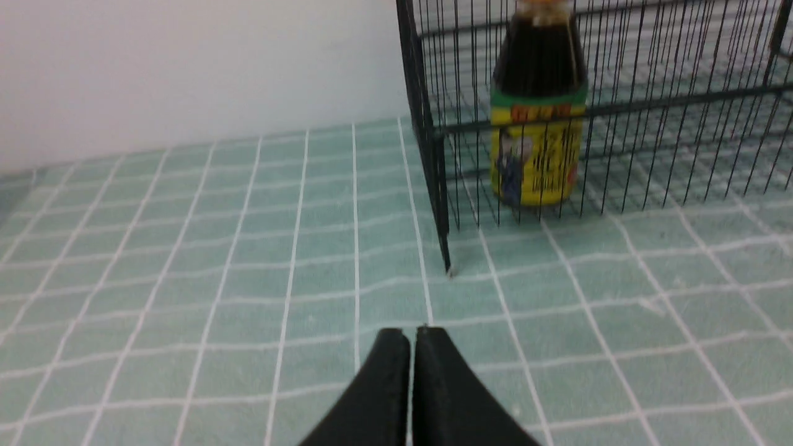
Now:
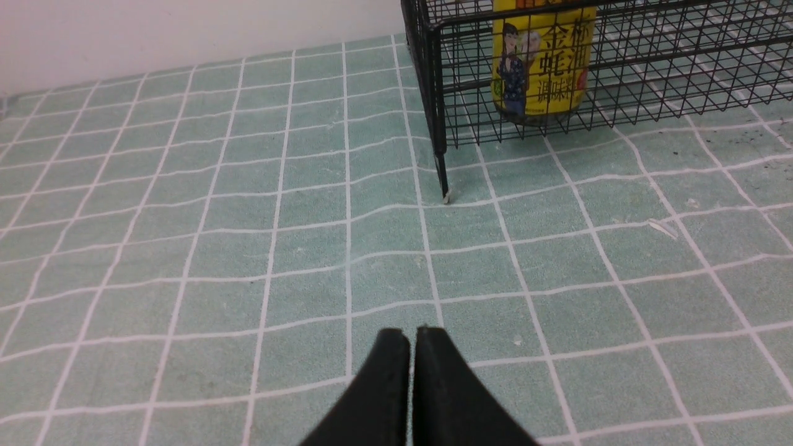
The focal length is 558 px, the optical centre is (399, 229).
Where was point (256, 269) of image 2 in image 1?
[270, 337]
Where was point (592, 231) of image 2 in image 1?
[586, 307]
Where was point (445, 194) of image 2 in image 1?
[447, 269]
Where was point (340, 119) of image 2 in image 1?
[350, 197]
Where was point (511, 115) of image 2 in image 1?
[508, 201]
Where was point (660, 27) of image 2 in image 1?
[644, 119]
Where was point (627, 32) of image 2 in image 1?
[614, 123]
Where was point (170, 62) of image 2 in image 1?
[192, 139]
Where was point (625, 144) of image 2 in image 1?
[615, 226]
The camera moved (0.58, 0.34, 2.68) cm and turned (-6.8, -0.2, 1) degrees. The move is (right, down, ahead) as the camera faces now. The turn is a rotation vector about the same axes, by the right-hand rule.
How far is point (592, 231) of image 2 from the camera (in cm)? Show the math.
Match in image 1: (586, 307)
Lens distortion: small
With the camera's turn undone = (586, 307) rotated by (6.8, 0.2, -1) degrees = (587, 237)
Disparity in y = 237 − 231 = 6 px, too small to triangulate
Estimated depth ≈ 32.7 cm
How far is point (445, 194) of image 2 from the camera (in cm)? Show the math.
Match in image 1: (447, 269)
Lens distortion: small
With the camera's turn undone = (447, 269) rotated by (6.8, 0.2, -1) degrees = (449, 202)
Disparity in y = 202 − 194 = 8 px, too small to triangulate
Estimated depth ≈ 35.8 cm
